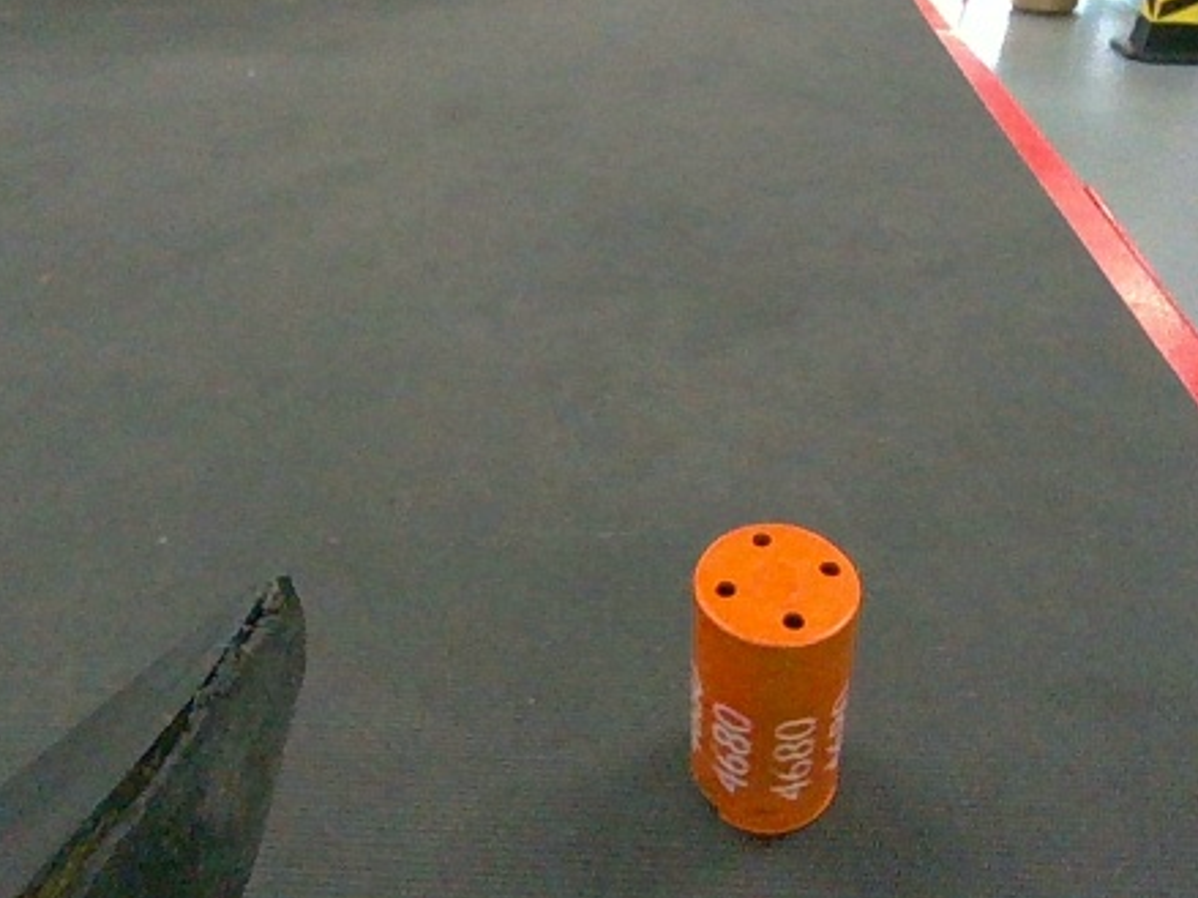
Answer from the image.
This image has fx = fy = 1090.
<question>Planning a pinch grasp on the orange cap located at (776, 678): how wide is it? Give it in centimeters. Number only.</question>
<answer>4.1</answer>
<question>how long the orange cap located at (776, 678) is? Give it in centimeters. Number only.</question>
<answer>8.8</answer>
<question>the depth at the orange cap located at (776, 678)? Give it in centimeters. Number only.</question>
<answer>27.6</answer>
